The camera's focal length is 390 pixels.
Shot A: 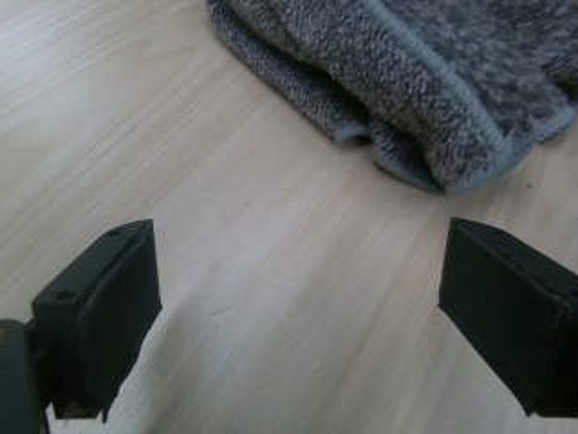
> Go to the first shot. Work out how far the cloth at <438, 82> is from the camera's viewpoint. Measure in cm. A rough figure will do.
Approx. 12 cm
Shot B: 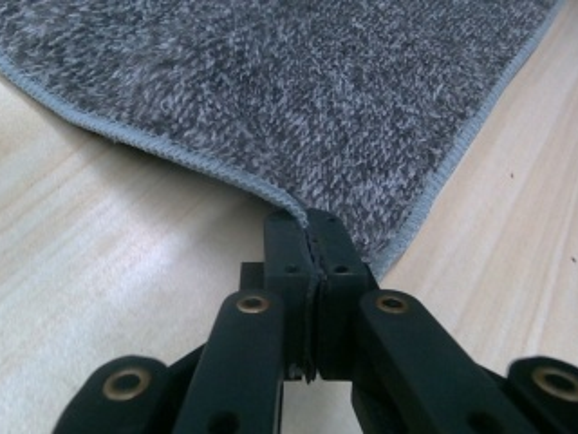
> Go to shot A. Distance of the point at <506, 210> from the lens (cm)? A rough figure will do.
Approx. 16 cm
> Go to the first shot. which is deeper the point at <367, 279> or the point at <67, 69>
The point at <67, 69>
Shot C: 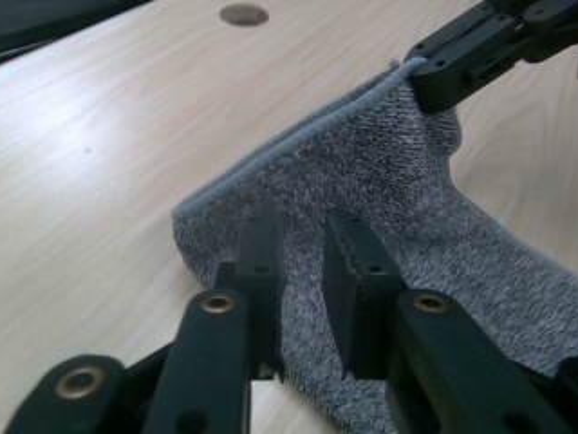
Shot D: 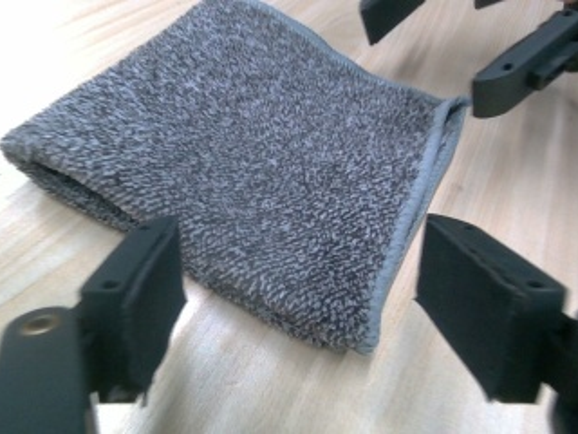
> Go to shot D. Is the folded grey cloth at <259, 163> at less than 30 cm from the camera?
Yes
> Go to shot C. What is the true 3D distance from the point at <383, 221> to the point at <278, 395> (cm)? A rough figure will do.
Approx. 10 cm
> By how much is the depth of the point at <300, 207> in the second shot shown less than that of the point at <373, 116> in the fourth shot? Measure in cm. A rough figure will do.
8 cm
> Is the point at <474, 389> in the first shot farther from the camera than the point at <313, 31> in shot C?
No
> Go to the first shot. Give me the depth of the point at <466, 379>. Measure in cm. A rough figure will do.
Approx. 12 cm
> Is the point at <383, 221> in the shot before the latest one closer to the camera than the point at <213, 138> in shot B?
No
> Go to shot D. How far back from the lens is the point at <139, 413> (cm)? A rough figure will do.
Approx. 11 cm
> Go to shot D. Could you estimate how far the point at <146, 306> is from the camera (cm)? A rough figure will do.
Approx. 7 cm
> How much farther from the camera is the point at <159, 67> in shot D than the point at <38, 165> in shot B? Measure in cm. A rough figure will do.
6 cm
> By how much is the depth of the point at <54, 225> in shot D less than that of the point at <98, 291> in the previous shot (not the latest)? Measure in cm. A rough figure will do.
5 cm
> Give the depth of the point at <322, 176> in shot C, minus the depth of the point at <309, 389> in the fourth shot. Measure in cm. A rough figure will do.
6 cm
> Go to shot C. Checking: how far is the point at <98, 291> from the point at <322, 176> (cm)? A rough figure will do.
Approx. 12 cm
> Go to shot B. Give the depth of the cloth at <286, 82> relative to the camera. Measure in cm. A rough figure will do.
Approx. 13 cm
